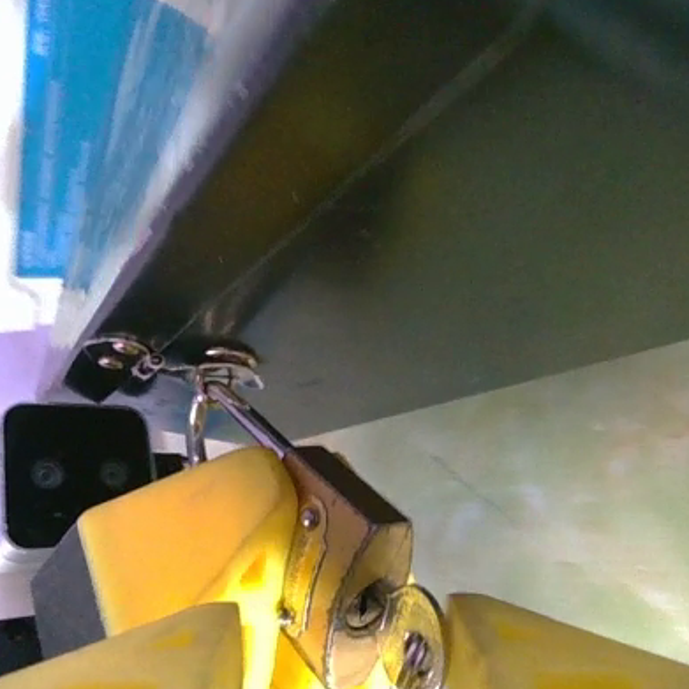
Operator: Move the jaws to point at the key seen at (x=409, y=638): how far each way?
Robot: right 10mm and down 10mm
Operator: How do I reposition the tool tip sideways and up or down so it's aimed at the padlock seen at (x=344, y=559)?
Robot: right 0mm and up 5mm
